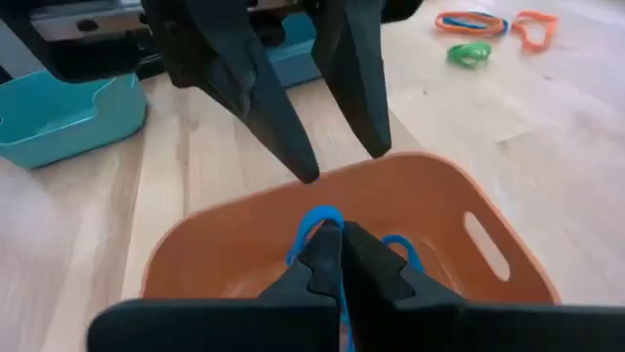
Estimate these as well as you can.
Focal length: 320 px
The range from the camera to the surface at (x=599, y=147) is 213 mm.
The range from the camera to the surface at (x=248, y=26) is 109 mm.
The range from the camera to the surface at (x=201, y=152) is 295 mm.
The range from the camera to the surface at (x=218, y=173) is 270 mm.
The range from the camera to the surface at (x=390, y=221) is 189 mm.
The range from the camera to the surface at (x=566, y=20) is 325 mm.
